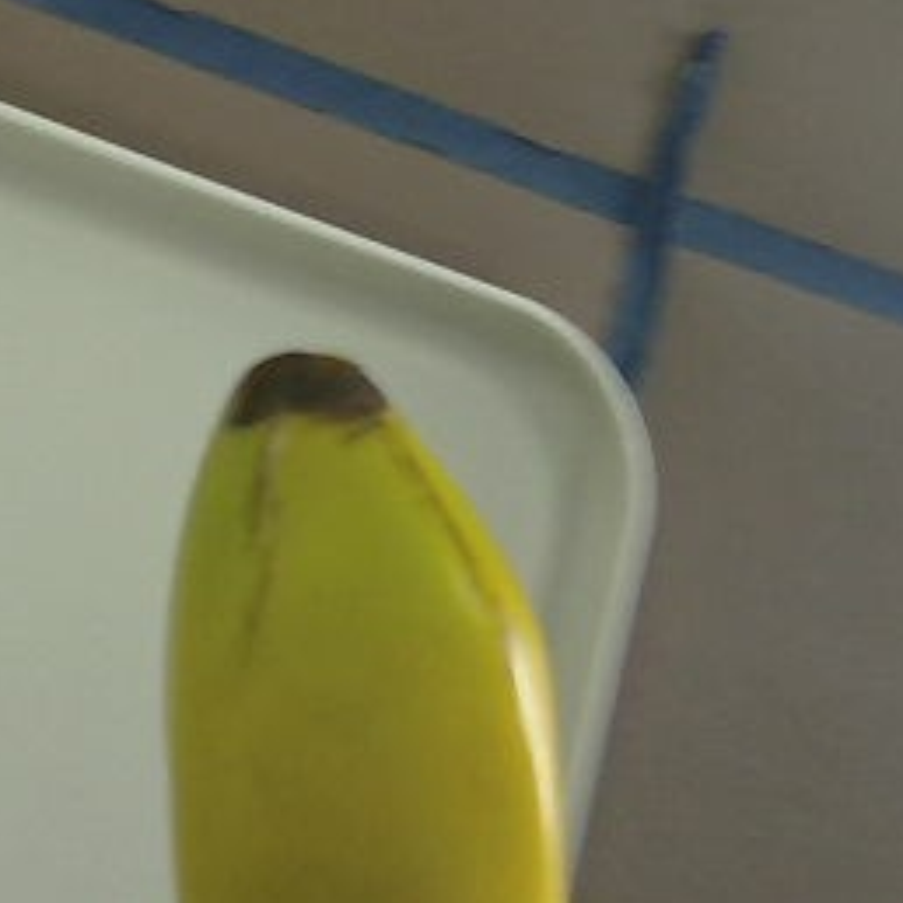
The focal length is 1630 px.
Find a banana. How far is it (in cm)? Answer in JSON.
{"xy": [372, 894], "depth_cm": 12.1}
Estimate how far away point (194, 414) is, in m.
0.287
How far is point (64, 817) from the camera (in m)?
0.275
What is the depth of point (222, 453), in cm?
14.3
